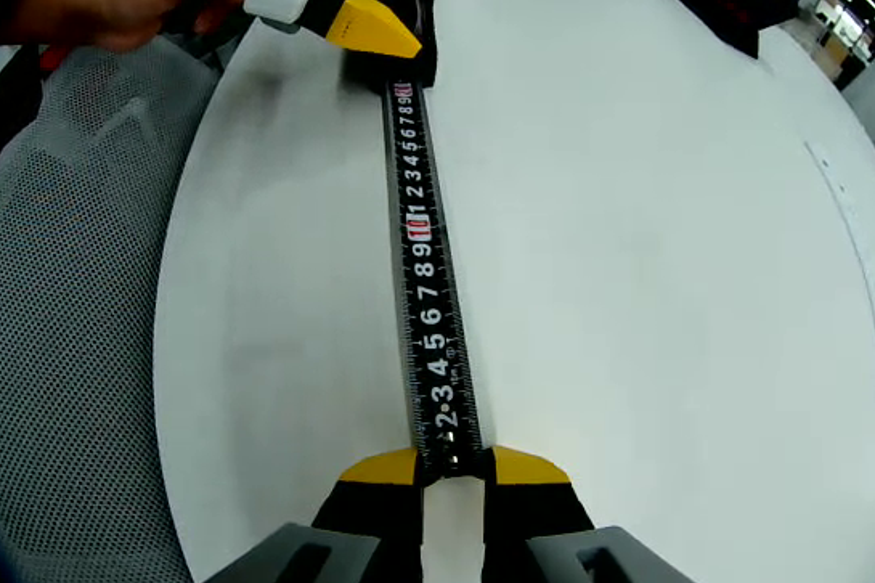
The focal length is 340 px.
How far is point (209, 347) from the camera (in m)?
0.141
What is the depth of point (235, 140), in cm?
19.0
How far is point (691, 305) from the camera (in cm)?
14.0
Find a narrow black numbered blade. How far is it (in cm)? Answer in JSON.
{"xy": [442, 402], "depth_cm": 11.2}
